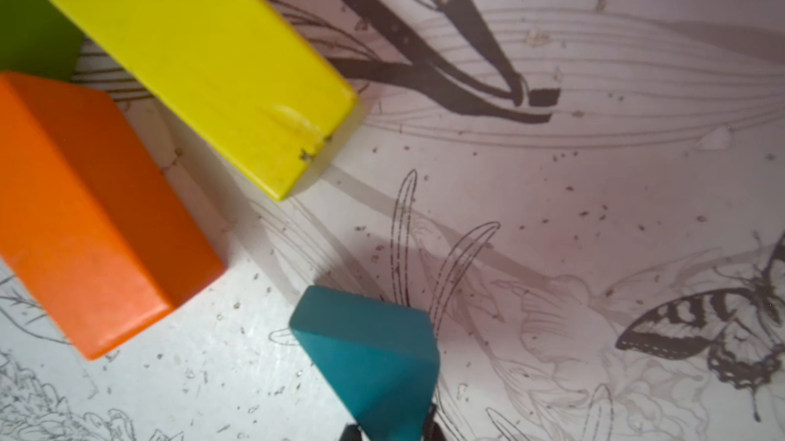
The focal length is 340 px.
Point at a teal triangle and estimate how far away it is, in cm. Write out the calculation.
Location: (367, 341)
Edge pixels: (340, 399), (433, 333)
Apparent size = sqrt((433 - 340)**2 + (399 - 333)**2) = 114 px
True size ~ 3.1 cm
Depth = focal length * true size / apparent size = 340 * 3.1 / 114 = 9.2 cm
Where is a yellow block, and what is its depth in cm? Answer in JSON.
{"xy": [172, 11], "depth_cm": 7.1}
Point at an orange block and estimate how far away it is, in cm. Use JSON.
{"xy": [34, 152], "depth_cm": 7.8}
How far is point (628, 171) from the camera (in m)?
0.107
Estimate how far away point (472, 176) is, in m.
0.107
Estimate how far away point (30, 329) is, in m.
0.119
